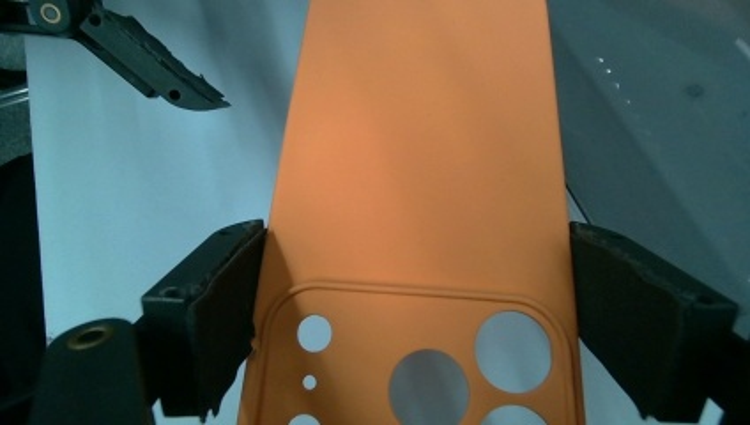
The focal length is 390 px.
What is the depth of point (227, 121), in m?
0.196
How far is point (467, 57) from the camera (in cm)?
9.9
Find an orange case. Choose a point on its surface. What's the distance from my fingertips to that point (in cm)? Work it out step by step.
Where the fingertips would meet: pixel (404, 234), depth ≈ 11.2 cm
Orange case: pixel (418, 243), depth ≈ 8.2 cm
Forward = object depth − fingertip depth = 8.2 − 11.2 = -3.0 cm
Right of the fingertips ≈ 0.1 cm
Down from the fingertips ≈ 0.0 cm
Distance = √(forward² + right² + down²) = √((-3.0)² + 0.1² + 0.0²) = 3.0 cm
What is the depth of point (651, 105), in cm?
18.4
